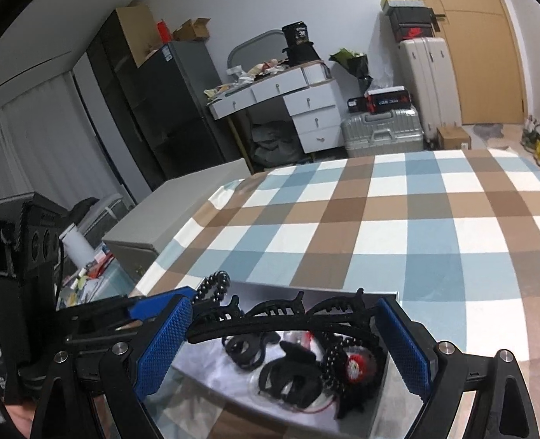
Less than 4 centimetres from the camera: is that where the long black hair clip @ x=278, y=319 is? Reply YES or NO. NO.
Taking depth into account, what's the distance between the long black hair clip @ x=278, y=319 and the spot at pixel x=416, y=156 in centimetres? Spell it out. Forty-four centimetres.
How far does the camera sit from the spot at pixel x=241, y=167 in centimetres? Spell it out. Sixty-five centimetres.
How far away does the spot at pixel x=416, y=156 sit from the point where this was shot in centimetres? Spell it out. Forty centimetres.
